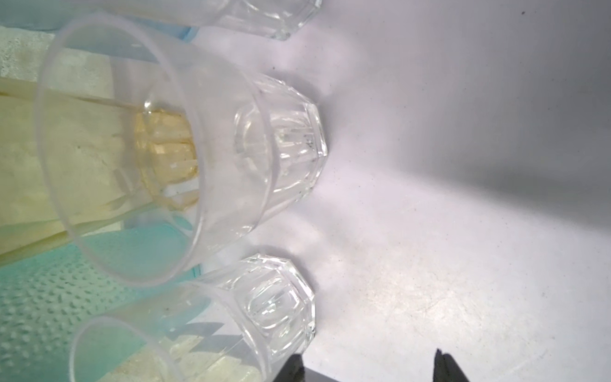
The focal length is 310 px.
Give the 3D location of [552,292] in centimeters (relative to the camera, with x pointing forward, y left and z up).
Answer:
(12.2, -11.1, -4.3)

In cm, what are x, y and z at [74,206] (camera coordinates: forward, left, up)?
(14.3, 8.7, -0.6)

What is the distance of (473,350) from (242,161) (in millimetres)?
141

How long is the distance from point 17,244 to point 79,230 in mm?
33

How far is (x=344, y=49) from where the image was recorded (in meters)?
0.156

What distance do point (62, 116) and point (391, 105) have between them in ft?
0.434

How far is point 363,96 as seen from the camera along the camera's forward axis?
0.508 feet

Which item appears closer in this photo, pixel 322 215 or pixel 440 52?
pixel 440 52

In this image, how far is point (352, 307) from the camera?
0.181 m

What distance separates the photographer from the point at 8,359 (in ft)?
0.522

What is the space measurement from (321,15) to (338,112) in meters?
0.046

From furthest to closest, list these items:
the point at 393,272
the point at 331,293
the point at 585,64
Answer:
the point at 331,293
the point at 393,272
the point at 585,64

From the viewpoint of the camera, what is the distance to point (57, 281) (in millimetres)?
182

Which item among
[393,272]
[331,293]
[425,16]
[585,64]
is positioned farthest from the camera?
[331,293]

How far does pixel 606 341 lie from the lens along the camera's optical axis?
4.46 inches

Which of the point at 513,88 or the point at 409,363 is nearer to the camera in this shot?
the point at 513,88

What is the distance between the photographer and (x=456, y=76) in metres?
0.130

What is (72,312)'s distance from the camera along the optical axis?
18.0cm

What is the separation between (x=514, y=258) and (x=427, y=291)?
0.150ft

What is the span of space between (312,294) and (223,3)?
0.483ft

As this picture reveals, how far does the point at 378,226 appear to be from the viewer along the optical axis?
0.163 meters

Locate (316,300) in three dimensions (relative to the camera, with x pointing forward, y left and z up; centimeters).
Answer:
(19.4, -0.9, -6.3)

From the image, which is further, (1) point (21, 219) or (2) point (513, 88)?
(1) point (21, 219)
